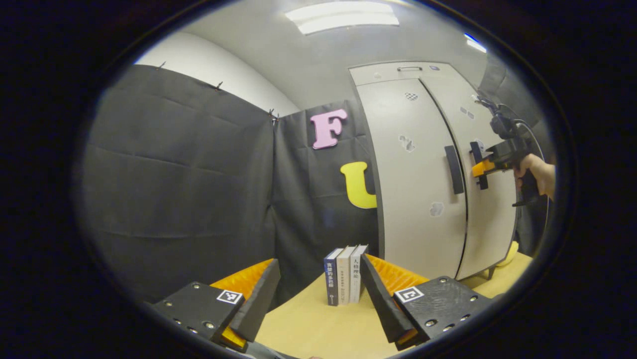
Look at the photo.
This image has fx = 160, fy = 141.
Operator: Which one's further back, the spot at pixel (198, 191) or the shoe cabinet near (417, 179)?
Robot: The spot at pixel (198, 191)
Operator: Which one's further back, the spot at pixel (320, 82) or the spot at pixel (297, 206)?
Robot: The spot at pixel (320, 82)
Operator: Which one's further back, the spot at pixel (288, 132) or the spot at pixel (312, 92)?
Robot: The spot at pixel (312, 92)
Operator: What is the distance between the spot at pixel (199, 190) and the shoe cabinet near (417, 179), measured point to point? Round it.
Robot: 0.90 meters
Operator: Does the spot at pixel (211, 268) sit beyond the 0.3 meters mark from the camera? Reply YES or NO.
Robot: YES
Operator: What distance separates the spot at pixel (297, 206) from the spot at pixel (320, 82)? Round it.
Robot: 2.11 meters
Operator: camera to the spot at pixel (199, 190) distance pls
Round it.
Robot: 0.63 meters
Operator: If you stretched a string from the spot at pixel (198, 191) straight to the spot at pixel (211, 268), how long would it be? Round it.
Robot: 0.45 meters
